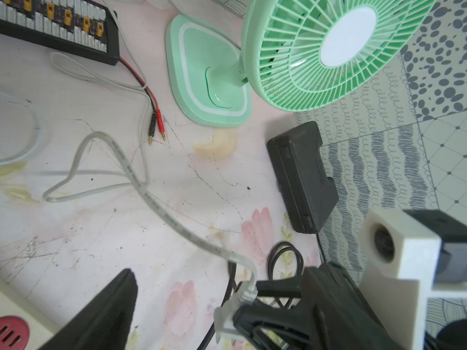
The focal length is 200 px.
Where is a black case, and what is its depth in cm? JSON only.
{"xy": [306, 188], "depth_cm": 47.2}
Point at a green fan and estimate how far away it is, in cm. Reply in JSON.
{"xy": [321, 37], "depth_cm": 21.4}
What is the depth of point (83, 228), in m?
0.233
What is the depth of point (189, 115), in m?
0.348
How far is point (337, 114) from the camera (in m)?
0.615
